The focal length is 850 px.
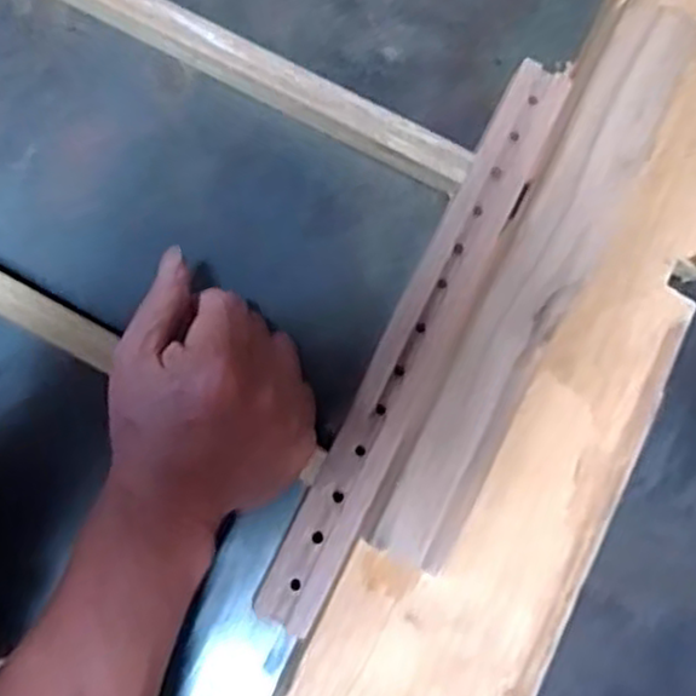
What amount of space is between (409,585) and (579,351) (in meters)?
0.141

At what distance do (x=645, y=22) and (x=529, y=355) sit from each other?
7.05 inches

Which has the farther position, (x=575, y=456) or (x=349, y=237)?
(x=349, y=237)

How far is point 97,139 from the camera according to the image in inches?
18.41

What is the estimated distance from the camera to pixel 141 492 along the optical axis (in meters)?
0.383

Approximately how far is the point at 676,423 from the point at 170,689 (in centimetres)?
30.5

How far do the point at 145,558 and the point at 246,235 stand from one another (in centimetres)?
18.8

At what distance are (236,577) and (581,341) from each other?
0.214m

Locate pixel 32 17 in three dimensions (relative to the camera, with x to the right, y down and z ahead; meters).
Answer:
(-0.189, -0.197, 0.472)

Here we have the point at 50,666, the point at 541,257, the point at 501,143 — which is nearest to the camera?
the point at 50,666

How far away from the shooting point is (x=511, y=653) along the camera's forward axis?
42.4 centimetres

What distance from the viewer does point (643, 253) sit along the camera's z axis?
443 millimetres

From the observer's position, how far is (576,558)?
43.1 cm

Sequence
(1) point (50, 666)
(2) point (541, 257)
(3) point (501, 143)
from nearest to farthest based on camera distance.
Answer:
(1) point (50, 666), (2) point (541, 257), (3) point (501, 143)

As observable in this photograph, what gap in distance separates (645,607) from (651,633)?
1.3 centimetres

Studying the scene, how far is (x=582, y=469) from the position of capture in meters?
0.435

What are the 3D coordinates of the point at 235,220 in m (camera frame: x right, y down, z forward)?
(-0.065, -0.074, 0.480)

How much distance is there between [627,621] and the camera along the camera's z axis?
480 millimetres

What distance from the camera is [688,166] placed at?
454 mm

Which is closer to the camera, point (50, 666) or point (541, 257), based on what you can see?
point (50, 666)

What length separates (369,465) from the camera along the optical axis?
44.9cm

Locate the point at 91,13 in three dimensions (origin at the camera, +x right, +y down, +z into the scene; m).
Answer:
(-0.151, -0.196, 0.467)

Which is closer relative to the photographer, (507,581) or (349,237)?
(507,581)
